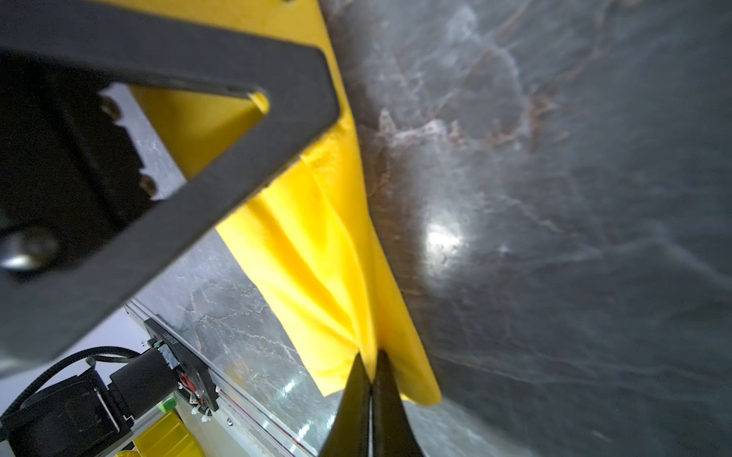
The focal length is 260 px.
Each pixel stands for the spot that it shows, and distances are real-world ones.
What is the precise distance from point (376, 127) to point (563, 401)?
8.3 cm

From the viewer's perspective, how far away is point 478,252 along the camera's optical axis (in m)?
0.066

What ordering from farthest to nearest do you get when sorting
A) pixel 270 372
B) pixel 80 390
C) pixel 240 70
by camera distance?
1. pixel 80 390
2. pixel 270 372
3. pixel 240 70

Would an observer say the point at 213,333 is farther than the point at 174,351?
No

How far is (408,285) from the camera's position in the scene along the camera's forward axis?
0.082 metres

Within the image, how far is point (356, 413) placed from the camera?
0.064 meters

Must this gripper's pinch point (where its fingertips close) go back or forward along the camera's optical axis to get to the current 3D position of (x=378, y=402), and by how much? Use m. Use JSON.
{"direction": "back", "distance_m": 0.026}

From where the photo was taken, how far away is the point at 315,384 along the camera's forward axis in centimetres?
14.6

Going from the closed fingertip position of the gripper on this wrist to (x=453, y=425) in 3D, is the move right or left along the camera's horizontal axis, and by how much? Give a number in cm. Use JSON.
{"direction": "right", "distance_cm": 3.1}

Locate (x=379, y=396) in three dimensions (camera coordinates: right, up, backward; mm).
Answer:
(3, -46, -71)

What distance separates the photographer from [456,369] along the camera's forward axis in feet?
0.272

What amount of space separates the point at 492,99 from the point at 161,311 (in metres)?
0.431

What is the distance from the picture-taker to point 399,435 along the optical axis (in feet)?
0.194

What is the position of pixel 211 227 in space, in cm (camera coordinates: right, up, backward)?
(-3.5, -0.2, -5.7)

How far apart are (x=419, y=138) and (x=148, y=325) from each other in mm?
508

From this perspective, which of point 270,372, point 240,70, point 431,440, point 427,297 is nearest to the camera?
point 240,70

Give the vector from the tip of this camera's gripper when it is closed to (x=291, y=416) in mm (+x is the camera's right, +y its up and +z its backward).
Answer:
(-57, -84, -93)

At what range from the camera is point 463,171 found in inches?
2.39

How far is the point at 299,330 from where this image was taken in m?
0.116

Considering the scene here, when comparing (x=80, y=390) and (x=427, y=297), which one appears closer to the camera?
(x=427, y=297)

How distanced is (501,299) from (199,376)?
358mm

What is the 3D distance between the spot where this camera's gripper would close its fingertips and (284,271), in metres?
0.046

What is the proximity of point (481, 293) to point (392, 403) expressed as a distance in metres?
0.036

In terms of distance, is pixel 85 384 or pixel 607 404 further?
pixel 85 384

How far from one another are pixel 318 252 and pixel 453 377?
0.060 metres

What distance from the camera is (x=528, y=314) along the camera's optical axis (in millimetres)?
64

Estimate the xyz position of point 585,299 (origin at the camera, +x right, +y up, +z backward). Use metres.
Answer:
(0.047, -0.016, -0.056)
